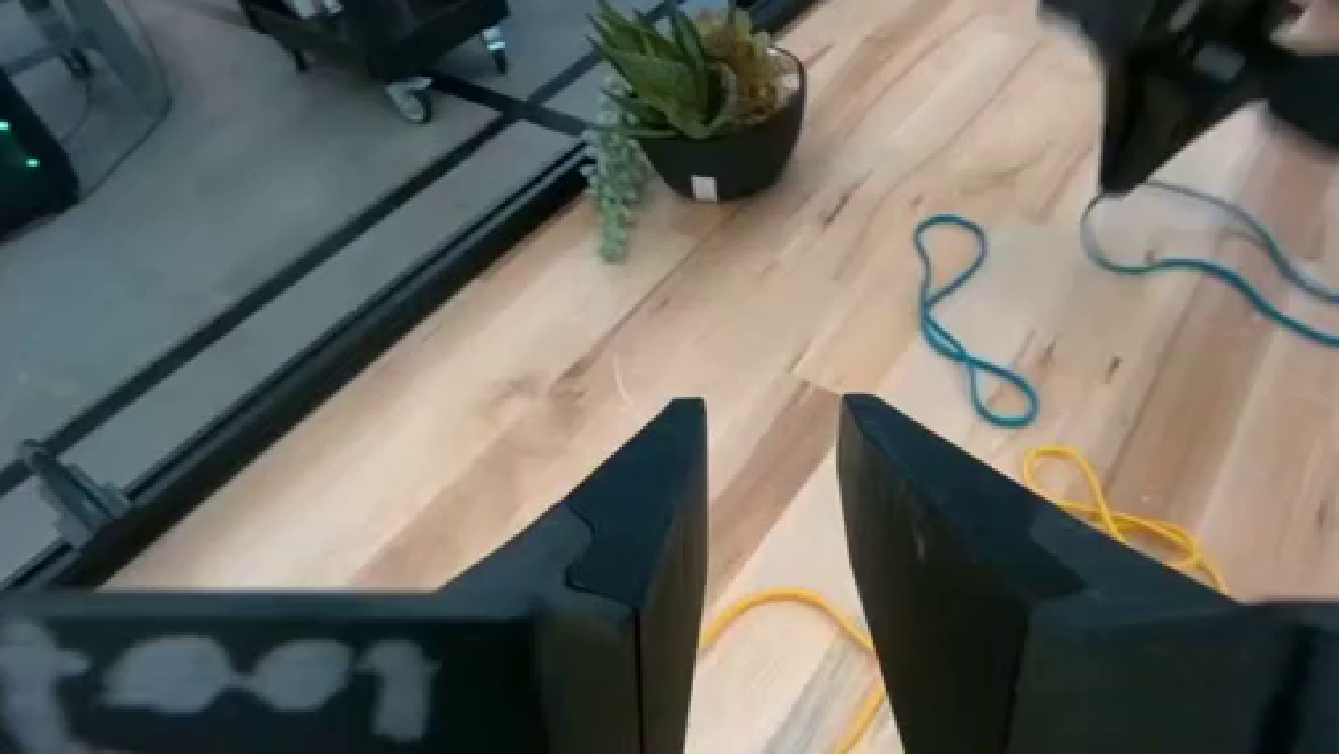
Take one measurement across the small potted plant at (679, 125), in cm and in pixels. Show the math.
Real size ≈ 11.3 cm
Opposite edges: (594, 125), (800, 125)
Size in the image = 800 − 594 = 206 px
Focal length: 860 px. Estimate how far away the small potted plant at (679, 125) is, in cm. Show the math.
Depth = focal length × real size / size in the image = 860 × 11.3 / 206 = 47.2 cm
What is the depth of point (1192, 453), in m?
0.331
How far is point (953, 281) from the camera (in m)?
0.418
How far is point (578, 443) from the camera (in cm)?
38.0
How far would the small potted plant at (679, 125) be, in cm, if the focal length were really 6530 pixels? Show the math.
Depth = focal length × real size / size in the image = 6530 × 11.3 / 206 = 358.2 cm
